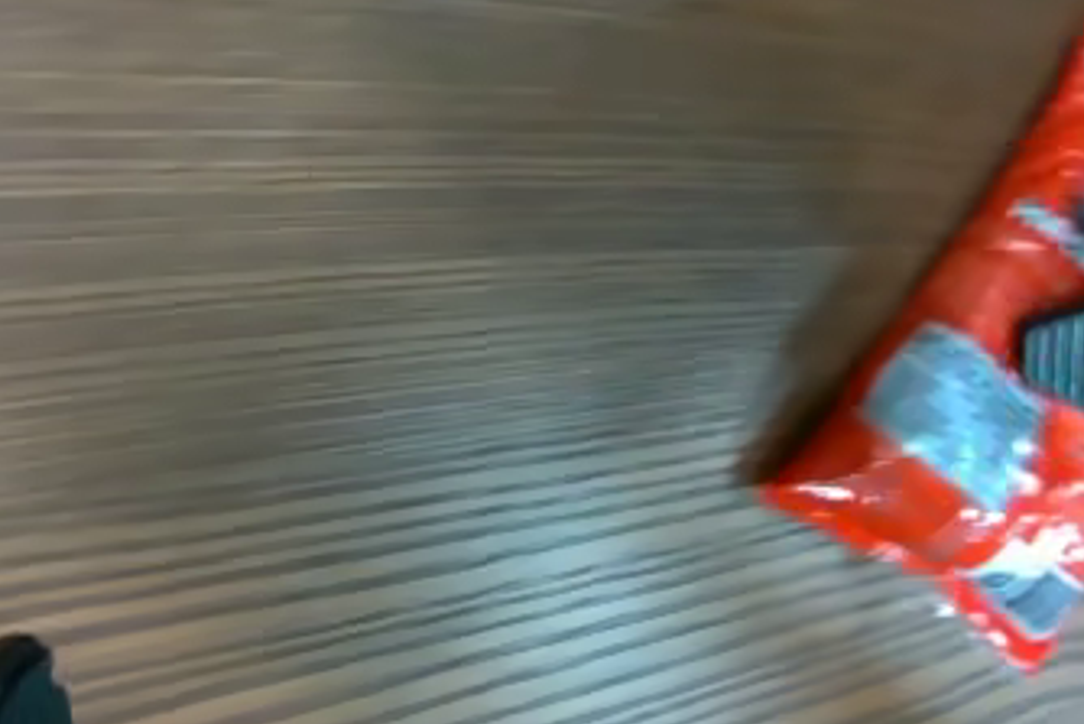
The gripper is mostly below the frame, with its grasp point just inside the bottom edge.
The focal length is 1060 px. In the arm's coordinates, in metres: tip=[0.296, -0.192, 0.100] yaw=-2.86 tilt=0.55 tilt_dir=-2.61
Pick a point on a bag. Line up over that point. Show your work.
Bag: pixel (968, 478)
Going straight down, the gripper lands at: (264, 326)
Offset right in the picture ≈ 0.161 m
Offset up in the picture ≈ -0.057 m
Picture right, in the arm's axes = (cos(yaw), sin(yaw)) = (cos(-2.86), sin(-2.86)) = (-0.961, -0.278)
Picture up, in the arm's axes = (-sin(yaw), cos(yaw)) = (0.278, -0.961)
Move = offset right · picture right + offset up · picture up = 0.161 · (-0.961, -0.278) + (-0.057) · (0.278, -0.961) = (-0.171, 0.010) m
Goal = tip + move = (0.296, -0.192) + (-0.171, 0.010) = (0.125, -0.182) m
Distance to move = √((-0.171)² + 0.010²) = 0.171 m
Lined up to begin with (within 0.02 m)? 0.171 ≥ 0.02, so no
